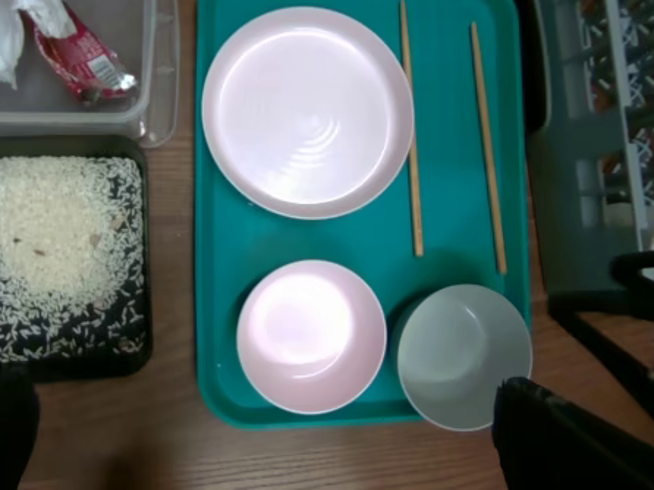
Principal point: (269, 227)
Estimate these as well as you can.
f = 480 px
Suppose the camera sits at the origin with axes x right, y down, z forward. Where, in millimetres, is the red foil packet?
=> (-152, -135, 392)
